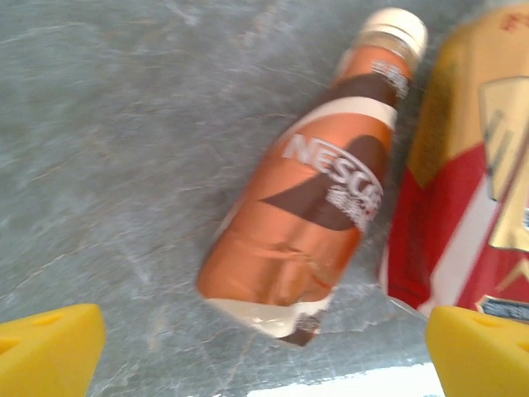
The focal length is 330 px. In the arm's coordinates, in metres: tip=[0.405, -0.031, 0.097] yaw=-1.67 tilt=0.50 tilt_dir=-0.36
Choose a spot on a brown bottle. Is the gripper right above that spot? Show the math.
Brown bottle: at (307, 207)
Going straight down, the gripper lands at: (257, 301)
Gap right in the image ≈ 0.019 m
Gap up in the image ≈ 0.033 m
Image right, in the arm's axes = (cos(yaw), sin(yaw)) = (cos(-1.67), sin(-1.67)) = (-0.099, -0.995)
Image up, in the arm's axes = (-sin(yaw), cos(yaw)) = (0.995, -0.099)
Move = gap right * image right + gap up * image up = 0.019 * (-0.099, -0.995) + 0.033 * (0.995, -0.099) = (0.031, -0.022) m
New position = tip + move = (0.405, -0.031) + (0.031, -0.022) = (0.436, -0.053) m
Length of the move = sqrt(0.031^2 + (-0.022)^2) = 0.038 m
Lined up (within 0.02 m)? 0.038 >= 0.02, so no
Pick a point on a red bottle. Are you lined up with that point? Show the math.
Red bottle: at (463, 190)
Going straight down, the gripper lands at: (257, 301)
Gap right in the image ≈ 0.087 m
Gap up in the image ≈ 0.039 m
Image right, in the arm's axes = (cos(yaw), sin(yaw)) = (cos(-1.67), sin(-1.67)) = (-0.099, -0.995)
Image up, in the arm's axes = (-sin(yaw), cos(yaw)) = (0.995, -0.099)
Move = gap right * image right + gap up * image up = 0.087 * (-0.099, -0.995) + 0.039 * (0.995, -0.099) = (0.030, -0.090) m
New position = tip + move = (0.405, -0.031) + (0.030, -0.090) = (0.435, -0.121) m
Length of the move = sqrt(0.030^2 + (-0.090)^2) = 0.095 m
Lined up (within 0.02 m)? 0.095 >= 0.02, so no
